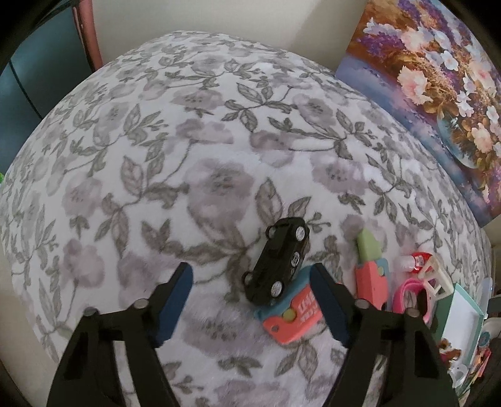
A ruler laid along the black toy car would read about 73 mm.
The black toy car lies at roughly 135 mm from the camera.
